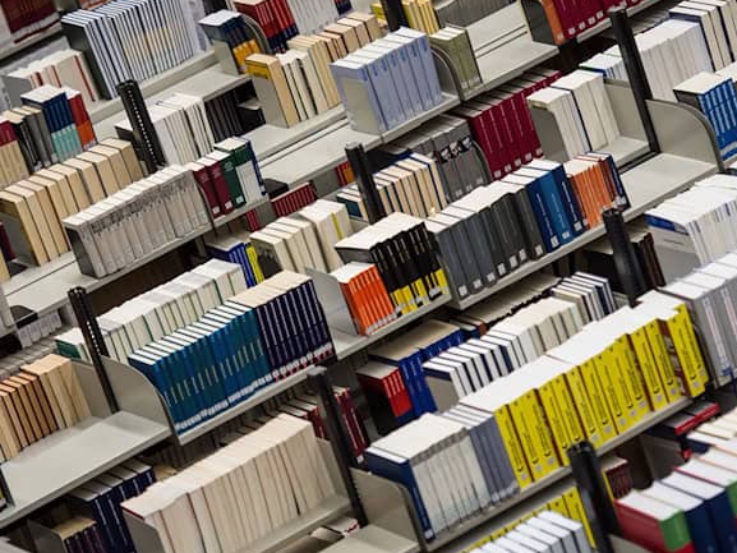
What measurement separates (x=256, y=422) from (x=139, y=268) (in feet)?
3.69

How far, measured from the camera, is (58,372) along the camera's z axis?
354 inches

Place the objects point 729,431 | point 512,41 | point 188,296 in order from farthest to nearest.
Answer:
point 512,41 > point 188,296 > point 729,431

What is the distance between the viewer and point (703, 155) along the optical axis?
381 inches

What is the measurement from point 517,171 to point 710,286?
1392mm

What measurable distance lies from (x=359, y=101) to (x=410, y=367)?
1578 mm

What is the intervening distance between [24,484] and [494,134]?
2.92m

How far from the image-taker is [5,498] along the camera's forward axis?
8589 mm

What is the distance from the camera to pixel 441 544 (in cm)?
805

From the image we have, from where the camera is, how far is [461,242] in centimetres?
914

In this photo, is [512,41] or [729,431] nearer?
[729,431]

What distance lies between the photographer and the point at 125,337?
896cm

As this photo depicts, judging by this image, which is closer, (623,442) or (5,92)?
(623,442)

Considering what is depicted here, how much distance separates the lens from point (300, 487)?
26.9ft

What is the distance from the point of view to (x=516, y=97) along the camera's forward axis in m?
10.4

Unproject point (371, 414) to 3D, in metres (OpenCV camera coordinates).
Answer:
(0.01, 0.59, 9.40)

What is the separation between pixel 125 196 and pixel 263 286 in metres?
1.01

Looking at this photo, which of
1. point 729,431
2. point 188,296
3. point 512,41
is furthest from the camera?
point 512,41

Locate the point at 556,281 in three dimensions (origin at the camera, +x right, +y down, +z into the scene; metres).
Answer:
(0.80, 0.02, 9.45)

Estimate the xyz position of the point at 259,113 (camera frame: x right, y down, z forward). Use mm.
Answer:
(-545, -821, 11085)

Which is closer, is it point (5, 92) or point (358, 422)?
point (358, 422)

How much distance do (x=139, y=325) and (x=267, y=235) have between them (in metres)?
0.81

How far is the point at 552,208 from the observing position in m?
9.31
